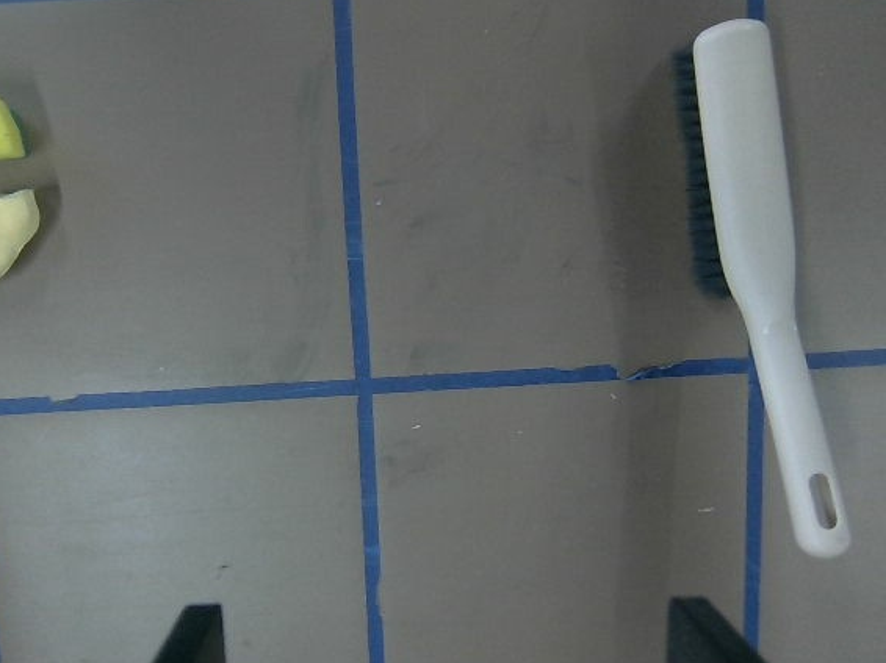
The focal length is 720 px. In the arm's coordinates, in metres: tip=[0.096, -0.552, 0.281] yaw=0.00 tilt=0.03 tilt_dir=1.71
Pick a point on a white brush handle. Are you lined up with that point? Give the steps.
White brush handle: pixel (734, 61)
Going straight down, the gripper lands at: (412, 421)
Error right in the picture ~ 0.165 m
Error up in the picture ~ 0.191 m
Picture right, in the arm's axes = (cos(yaw), sin(yaw)) = (cos(0.00), sin(0.00)) = (1.000, 0.000)
Picture up, in the arm's axes = (-sin(yaw), cos(yaw)) = (0.000, 1.000)
Move = error right * picture right + error up * picture up = 0.165 * (1.000, 0.000) + 0.191 * (0.000, 1.000) = (0.165, 0.191) m
New position = tip + move = (0.096, -0.552) + (0.165, 0.191) = (0.261, -0.361) m
Length of the move = sqrt(0.165**2 + 0.191**2) = 0.252 m
Lined up (within 0.02 m)? 0.252 >= 0.02, so no
